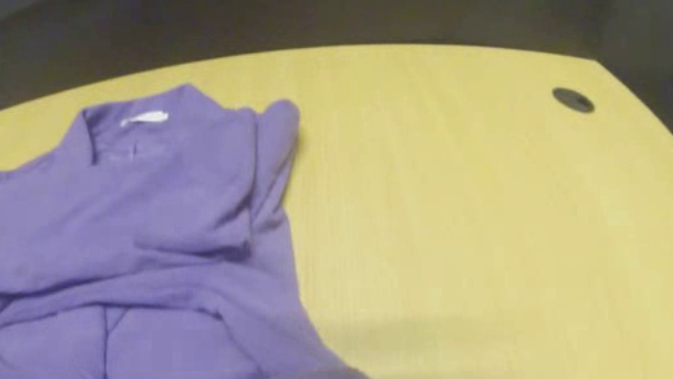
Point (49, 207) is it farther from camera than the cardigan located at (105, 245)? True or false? True
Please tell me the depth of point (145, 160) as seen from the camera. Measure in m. Approx. 0.351 metres
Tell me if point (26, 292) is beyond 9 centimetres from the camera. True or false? True
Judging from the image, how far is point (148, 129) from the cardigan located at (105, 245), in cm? Approx. 20.4 centimetres
